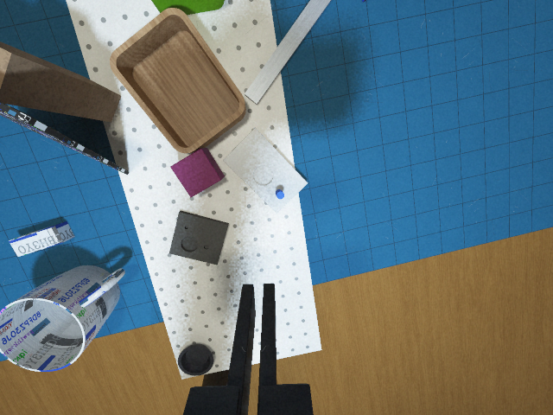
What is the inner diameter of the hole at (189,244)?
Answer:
0.023 metres.
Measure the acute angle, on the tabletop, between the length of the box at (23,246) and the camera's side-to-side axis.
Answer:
17 deg.
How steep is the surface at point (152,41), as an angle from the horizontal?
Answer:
90 deg.
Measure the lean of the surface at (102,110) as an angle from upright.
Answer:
0 deg.
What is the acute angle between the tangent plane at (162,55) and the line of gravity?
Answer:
90 deg.
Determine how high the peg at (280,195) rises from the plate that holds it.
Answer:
0.019 metres.
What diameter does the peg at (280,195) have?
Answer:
0.010 metres.
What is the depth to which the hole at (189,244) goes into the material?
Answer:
0.006 metres.
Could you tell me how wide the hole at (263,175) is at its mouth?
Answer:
0.027 metres.
